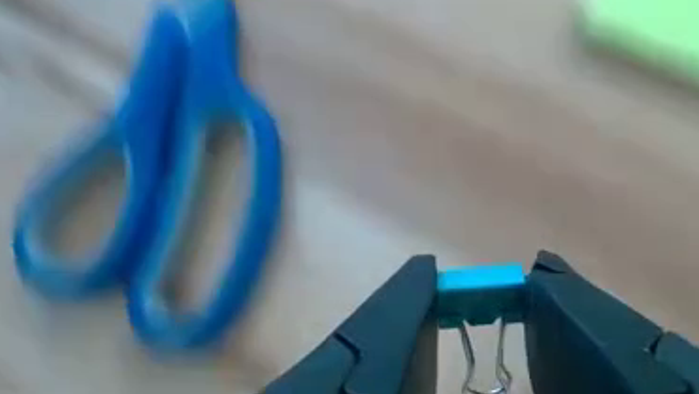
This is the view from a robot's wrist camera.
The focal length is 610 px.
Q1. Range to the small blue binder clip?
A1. roughly 99 millimetres

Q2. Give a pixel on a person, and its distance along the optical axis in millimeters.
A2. I don't see a person.

